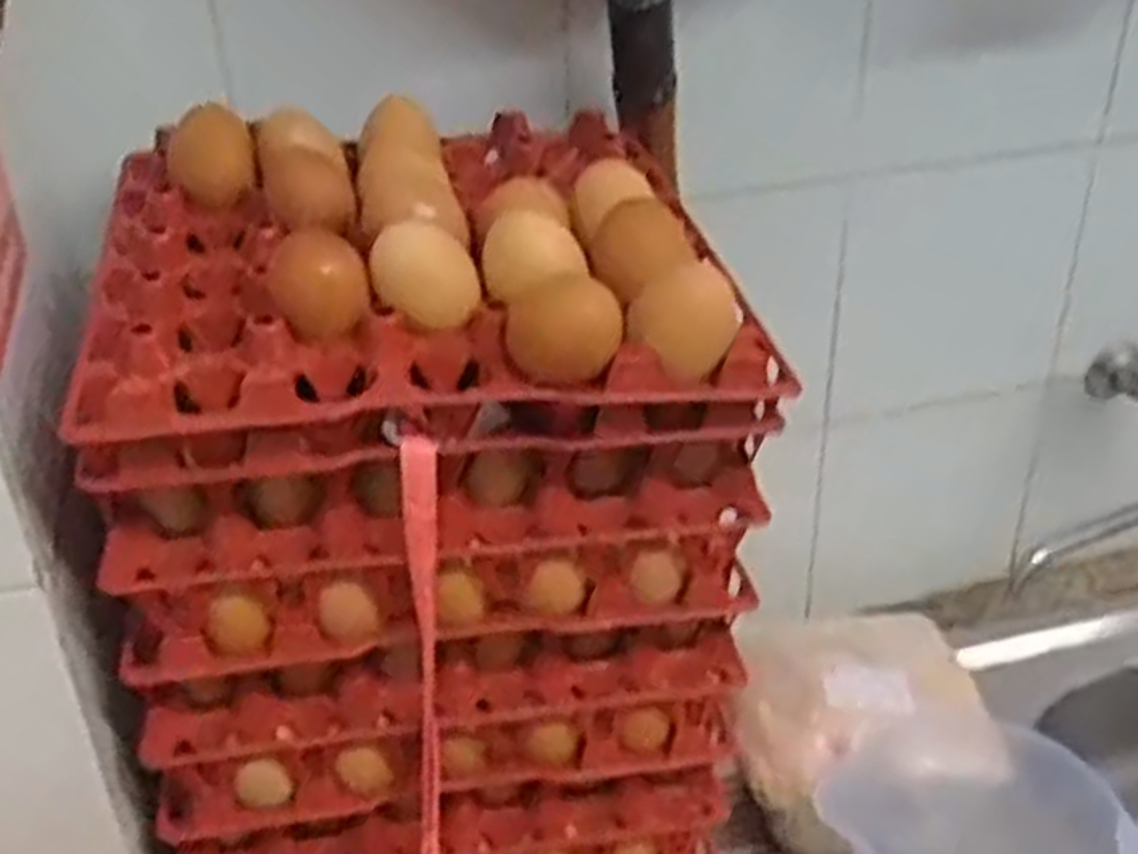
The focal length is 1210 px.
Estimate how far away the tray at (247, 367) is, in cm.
56.5
